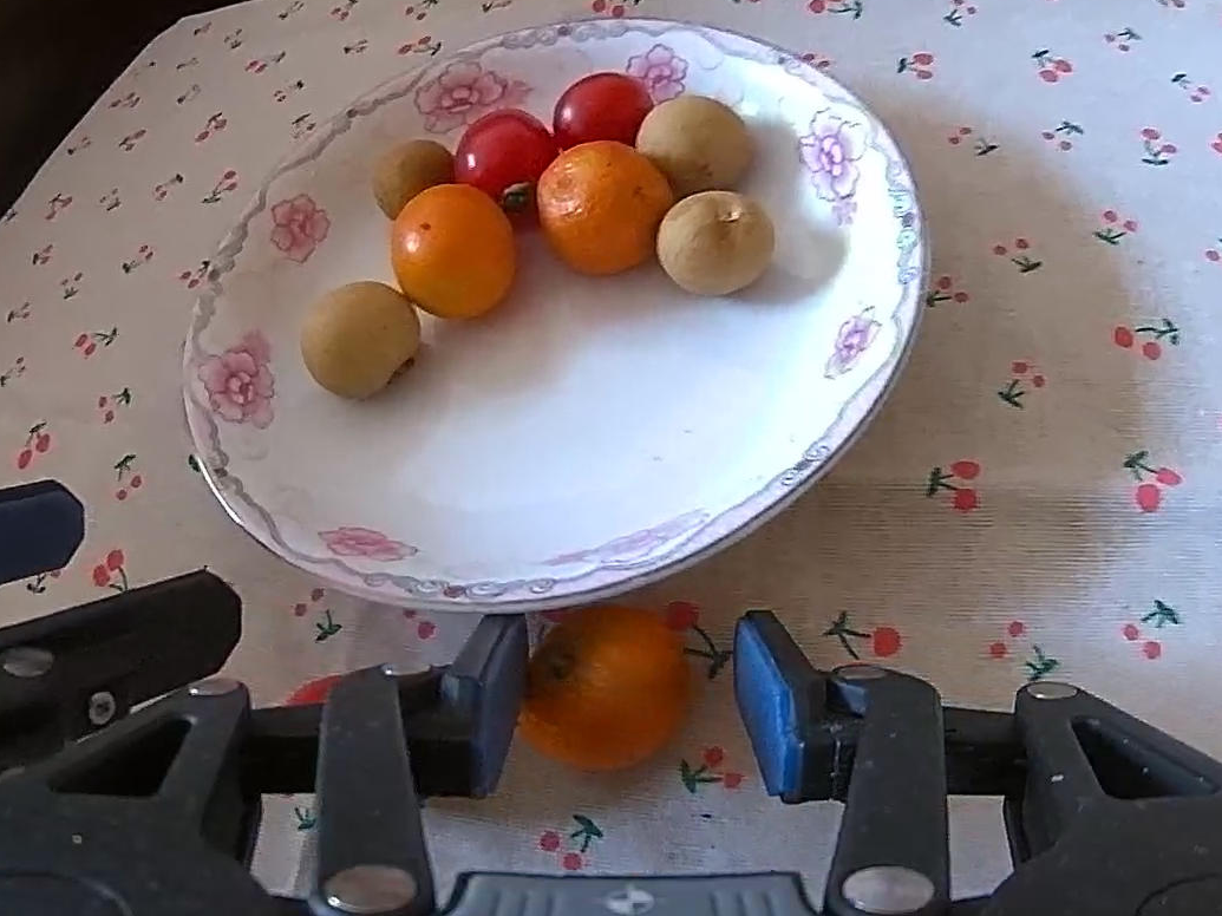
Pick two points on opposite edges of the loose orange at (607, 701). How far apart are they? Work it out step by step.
True span ≈ 2.9 cm
Opposite edges: (594, 772), (626, 606)
Span in pixels = √((626 − 594)² + (772 − 606)²) = 169 px
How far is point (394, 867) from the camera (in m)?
0.060
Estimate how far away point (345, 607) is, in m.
0.203
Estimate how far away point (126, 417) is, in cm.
24.6
